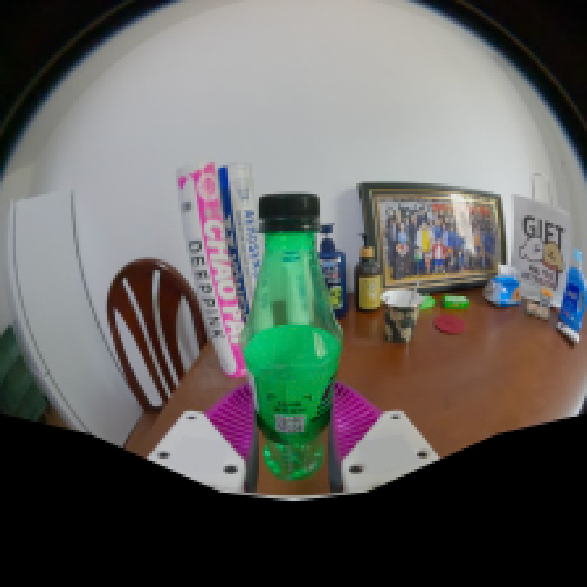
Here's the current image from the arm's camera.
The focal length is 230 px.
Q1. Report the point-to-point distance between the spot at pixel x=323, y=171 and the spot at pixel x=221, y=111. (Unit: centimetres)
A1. 42.4

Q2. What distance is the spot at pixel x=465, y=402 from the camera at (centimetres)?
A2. 25.5

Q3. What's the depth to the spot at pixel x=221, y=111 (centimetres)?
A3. 56.3

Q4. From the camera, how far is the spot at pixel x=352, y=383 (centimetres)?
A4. 36.8

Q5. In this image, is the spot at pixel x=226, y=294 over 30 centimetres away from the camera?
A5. Yes

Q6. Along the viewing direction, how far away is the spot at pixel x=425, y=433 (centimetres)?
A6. 23.3

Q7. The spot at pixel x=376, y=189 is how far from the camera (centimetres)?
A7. 59.4

